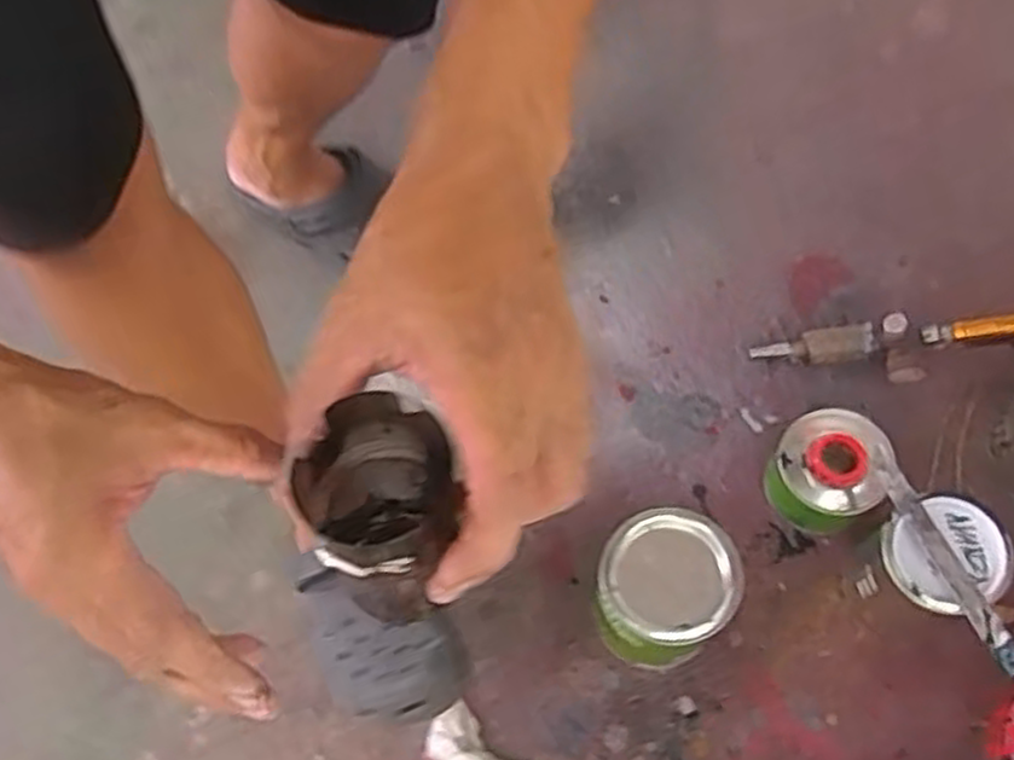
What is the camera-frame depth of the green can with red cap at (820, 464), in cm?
82.6
